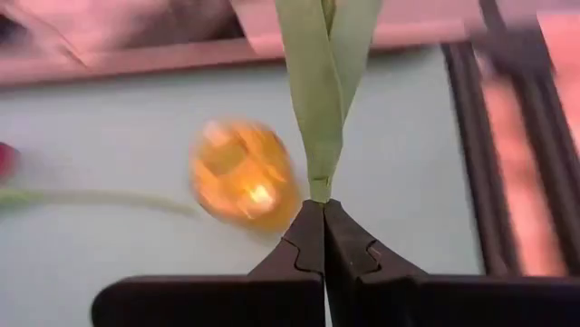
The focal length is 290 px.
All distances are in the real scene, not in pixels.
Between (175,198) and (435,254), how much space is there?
25.0cm

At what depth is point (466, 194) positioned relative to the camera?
0.24m

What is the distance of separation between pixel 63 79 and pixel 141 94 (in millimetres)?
125

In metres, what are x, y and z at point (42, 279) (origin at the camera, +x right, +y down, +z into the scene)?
(-0.262, 0.118, 0.301)

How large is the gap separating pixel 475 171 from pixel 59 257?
0.42 metres

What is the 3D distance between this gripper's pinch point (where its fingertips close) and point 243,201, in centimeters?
10.9

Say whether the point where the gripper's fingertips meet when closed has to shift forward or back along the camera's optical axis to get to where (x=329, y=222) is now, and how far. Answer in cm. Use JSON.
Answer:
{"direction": "back", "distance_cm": 2.4}

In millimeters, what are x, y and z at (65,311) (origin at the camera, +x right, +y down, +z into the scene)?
(-222, 141, 281)

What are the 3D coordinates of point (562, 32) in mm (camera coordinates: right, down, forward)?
(251, -124, 275)

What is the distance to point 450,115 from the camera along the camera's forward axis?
10.70 inches

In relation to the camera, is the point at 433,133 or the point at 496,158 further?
the point at 433,133

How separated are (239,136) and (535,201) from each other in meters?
0.23

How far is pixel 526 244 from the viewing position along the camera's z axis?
0.22 meters

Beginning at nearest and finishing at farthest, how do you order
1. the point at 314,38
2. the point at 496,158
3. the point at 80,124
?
the point at 314,38, the point at 496,158, the point at 80,124

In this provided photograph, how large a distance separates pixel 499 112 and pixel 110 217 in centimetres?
39.8

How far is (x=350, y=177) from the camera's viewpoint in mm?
272

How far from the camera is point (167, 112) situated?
1.167 ft

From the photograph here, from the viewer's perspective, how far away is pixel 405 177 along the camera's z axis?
0.855 feet

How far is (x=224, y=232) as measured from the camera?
0.914 ft

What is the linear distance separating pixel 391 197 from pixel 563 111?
15.6cm

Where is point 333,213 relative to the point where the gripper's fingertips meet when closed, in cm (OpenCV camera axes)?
(0.2, -0.3, -1.7)

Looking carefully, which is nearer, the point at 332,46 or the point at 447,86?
the point at 332,46

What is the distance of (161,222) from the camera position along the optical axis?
11.70 inches

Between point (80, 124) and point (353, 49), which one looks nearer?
point (353, 49)

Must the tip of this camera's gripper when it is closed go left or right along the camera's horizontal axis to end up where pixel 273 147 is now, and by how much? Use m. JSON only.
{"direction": "left", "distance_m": 0.026}

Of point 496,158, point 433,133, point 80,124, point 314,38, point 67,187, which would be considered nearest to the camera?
point 314,38

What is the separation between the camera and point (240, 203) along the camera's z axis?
0.21 meters
